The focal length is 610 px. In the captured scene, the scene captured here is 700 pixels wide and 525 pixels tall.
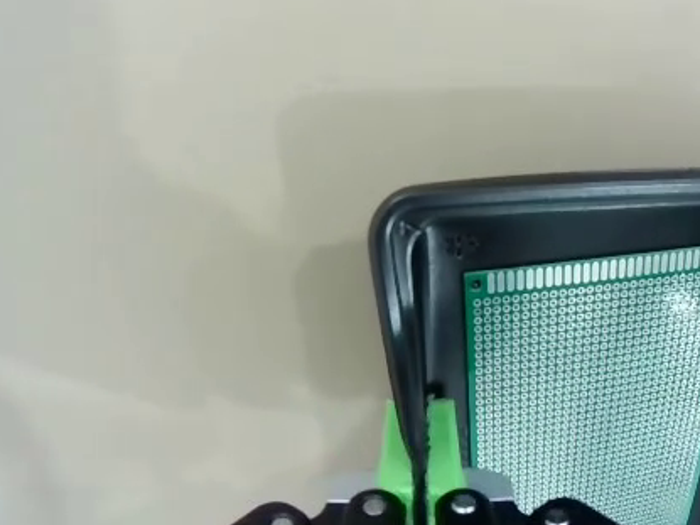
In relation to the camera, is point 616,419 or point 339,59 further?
point 616,419

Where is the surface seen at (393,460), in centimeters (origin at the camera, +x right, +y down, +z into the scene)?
(0.9, 4.2, 12.4)

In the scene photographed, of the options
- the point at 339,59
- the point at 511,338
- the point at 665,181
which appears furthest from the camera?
the point at 511,338

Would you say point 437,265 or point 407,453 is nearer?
point 407,453

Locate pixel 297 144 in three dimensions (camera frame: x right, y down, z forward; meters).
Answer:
(-0.012, -0.027, 0.137)

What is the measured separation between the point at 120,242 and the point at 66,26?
55mm

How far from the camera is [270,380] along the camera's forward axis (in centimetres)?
16.0

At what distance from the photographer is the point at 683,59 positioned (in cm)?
12.9

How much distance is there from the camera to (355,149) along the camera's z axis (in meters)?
0.138

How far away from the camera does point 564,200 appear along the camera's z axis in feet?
0.369

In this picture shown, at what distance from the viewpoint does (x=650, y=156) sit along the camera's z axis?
0.453 feet

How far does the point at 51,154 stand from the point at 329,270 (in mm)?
76

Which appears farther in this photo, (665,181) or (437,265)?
(437,265)

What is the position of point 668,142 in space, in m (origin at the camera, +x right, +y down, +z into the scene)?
(0.080, -0.030, 0.137)

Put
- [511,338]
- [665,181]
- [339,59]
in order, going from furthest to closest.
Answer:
1. [511,338]
2. [339,59]
3. [665,181]

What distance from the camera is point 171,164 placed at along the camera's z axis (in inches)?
5.46

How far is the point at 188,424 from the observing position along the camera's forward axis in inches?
6.50

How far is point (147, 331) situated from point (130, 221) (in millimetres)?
30

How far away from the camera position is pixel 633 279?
14.9 centimetres

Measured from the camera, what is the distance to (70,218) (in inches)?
5.63

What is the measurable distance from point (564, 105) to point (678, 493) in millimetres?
141

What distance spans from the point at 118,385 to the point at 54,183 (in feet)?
0.191

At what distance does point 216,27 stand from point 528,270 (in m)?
0.095
